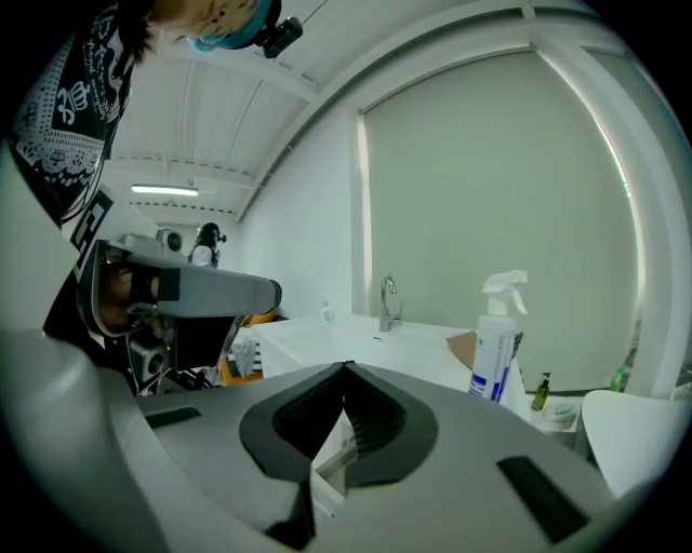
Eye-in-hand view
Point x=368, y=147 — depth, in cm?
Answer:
108.4 cm
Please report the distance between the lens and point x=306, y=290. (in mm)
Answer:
1318 mm
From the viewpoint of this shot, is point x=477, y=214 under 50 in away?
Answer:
yes
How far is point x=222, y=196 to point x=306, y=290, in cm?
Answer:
331.3 cm
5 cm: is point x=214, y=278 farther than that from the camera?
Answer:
yes
